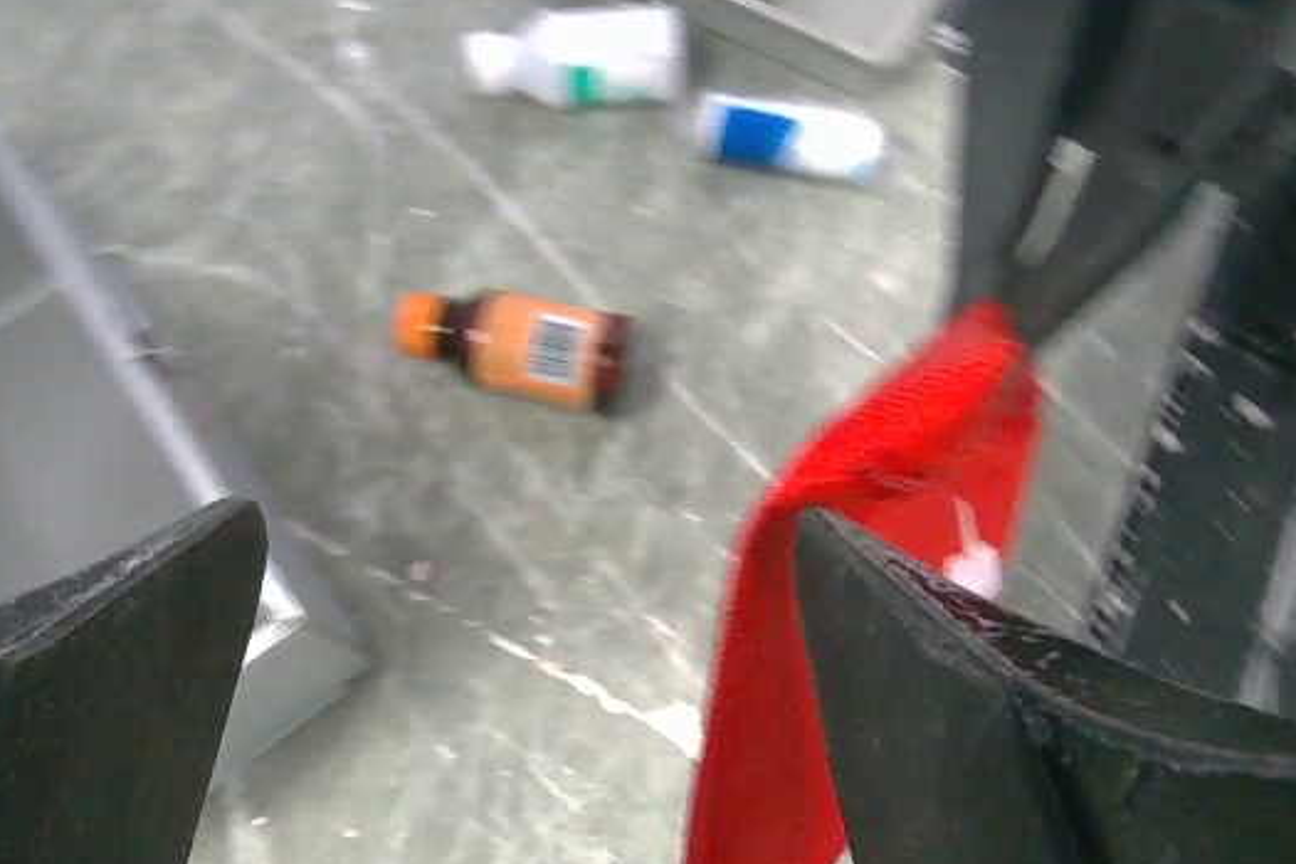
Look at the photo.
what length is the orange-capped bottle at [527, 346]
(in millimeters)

101 mm

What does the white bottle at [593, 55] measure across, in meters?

0.044 m

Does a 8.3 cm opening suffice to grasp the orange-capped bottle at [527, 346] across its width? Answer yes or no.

yes

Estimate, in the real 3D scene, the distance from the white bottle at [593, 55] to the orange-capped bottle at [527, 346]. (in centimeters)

15.7 cm

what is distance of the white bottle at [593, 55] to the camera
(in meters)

0.460 m

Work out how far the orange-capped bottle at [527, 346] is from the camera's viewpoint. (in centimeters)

40.3 cm

